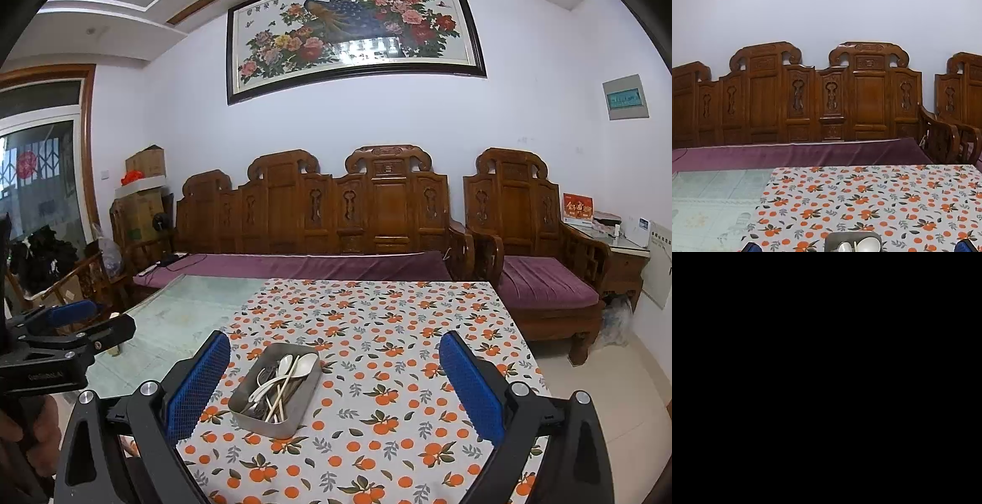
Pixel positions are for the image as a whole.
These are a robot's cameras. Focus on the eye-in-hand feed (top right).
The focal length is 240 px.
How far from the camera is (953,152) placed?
0.96 meters

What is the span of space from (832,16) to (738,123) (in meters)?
0.97

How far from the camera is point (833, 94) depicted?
5.130 feet

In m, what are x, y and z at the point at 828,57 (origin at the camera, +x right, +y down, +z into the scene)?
(-0.001, -0.469, 1.580)

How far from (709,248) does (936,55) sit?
167.7 centimetres

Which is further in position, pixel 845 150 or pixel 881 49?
pixel 881 49

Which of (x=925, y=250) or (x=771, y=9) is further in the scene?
(x=771, y=9)

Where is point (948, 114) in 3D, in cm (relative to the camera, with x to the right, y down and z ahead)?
(84.1, -11.4, 151.0)

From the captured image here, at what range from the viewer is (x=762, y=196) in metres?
0.74

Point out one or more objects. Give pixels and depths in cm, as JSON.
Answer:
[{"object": "carved wooden sofa", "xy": [790, 107], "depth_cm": 158.6}, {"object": "tabletop", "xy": [937, 207], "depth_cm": 62.6}]

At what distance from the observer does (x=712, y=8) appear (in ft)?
5.03

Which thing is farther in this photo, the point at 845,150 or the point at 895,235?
the point at 845,150

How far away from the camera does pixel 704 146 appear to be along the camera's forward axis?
1642 mm

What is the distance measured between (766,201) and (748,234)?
0.16 meters

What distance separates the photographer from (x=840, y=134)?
155.6 cm

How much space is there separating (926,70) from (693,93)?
67.85 inches

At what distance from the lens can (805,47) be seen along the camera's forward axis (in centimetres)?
157.5

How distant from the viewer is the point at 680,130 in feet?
5.43
